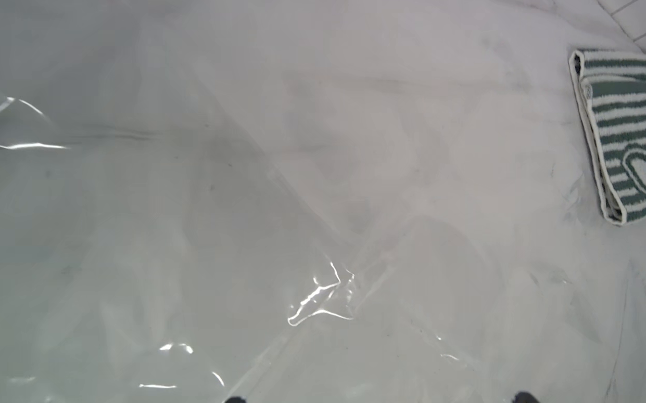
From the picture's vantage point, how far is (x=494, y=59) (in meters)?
0.312

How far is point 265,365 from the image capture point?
20.5cm

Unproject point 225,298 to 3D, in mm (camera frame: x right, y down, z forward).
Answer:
(-53, 51, 202)

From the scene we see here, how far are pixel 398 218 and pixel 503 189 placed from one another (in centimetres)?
11.5

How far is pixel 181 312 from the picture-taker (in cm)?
19.4

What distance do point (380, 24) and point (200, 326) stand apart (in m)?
0.230

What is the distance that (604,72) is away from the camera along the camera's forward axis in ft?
1.203

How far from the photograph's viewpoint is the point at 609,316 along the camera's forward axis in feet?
1.081

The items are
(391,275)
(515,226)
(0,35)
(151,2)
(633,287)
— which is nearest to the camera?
(0,35)

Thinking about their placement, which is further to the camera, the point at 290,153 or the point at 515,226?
the point at 515,226

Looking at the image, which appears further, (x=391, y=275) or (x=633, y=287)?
(x=633, y=287)

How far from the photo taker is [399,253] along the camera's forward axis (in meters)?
0.247

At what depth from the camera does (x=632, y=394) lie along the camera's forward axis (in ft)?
1.079

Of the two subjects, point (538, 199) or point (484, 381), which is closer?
point (484, 381)

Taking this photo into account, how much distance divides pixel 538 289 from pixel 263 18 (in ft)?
0.996

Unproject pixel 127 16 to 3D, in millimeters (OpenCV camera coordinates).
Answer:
(-103, -93, 205)

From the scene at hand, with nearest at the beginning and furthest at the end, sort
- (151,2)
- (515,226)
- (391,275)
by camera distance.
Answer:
(151,2), (391,275), (515,226)

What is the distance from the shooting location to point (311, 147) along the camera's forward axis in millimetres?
233

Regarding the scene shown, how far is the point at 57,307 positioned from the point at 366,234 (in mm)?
166

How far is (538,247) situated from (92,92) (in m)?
0.345

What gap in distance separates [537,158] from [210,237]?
0.975 feet

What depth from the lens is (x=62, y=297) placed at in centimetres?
17.8

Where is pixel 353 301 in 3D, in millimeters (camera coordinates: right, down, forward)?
(22, 62, 230)
